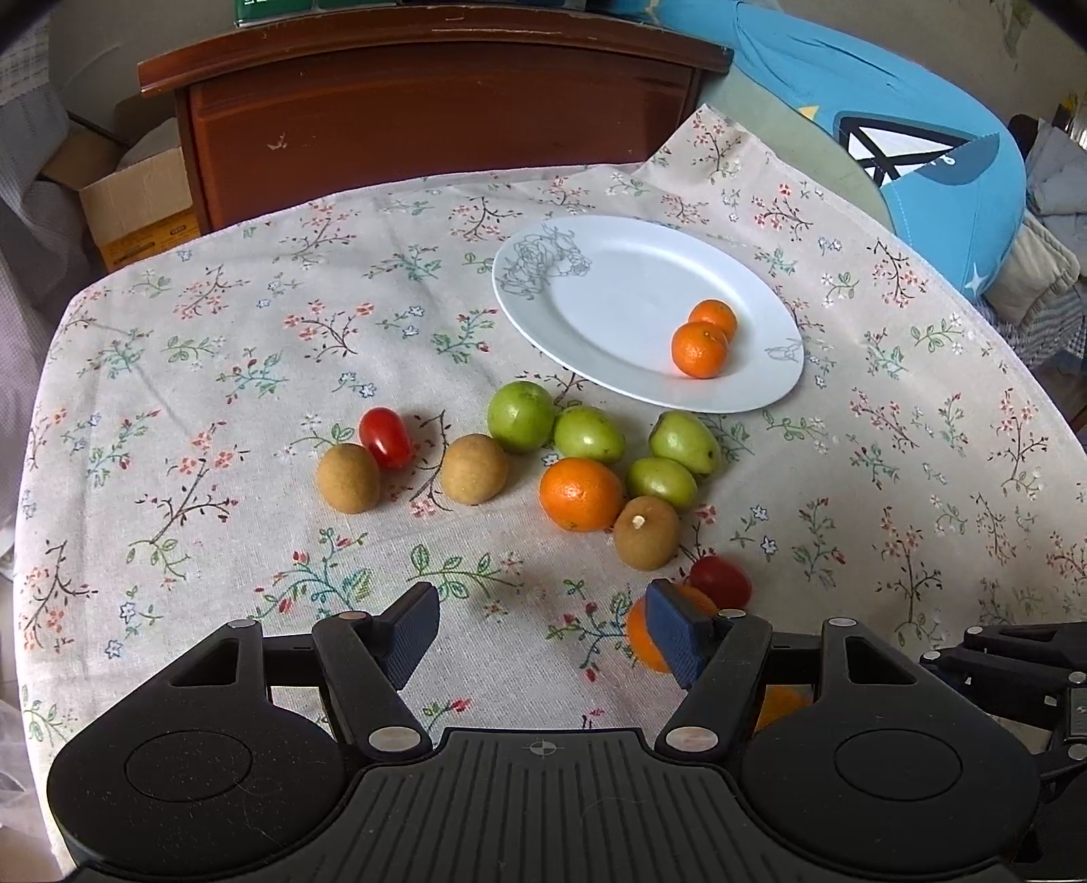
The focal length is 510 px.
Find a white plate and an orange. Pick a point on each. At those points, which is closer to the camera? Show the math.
White plate: at (598, 289), depth ≈ 31.2 cm
Orange: at (579, 492), depth ≈ 19.1 cm
Depths: 19.1 < 31.2
Closer: orange
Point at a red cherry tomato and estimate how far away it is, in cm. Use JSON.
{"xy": [382, 433], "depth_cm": 20.8}
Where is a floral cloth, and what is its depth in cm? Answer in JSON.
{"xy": [911, 492], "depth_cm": 25.3}
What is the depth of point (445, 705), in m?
0.16
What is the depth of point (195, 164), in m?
0.26
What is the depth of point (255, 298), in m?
0.27
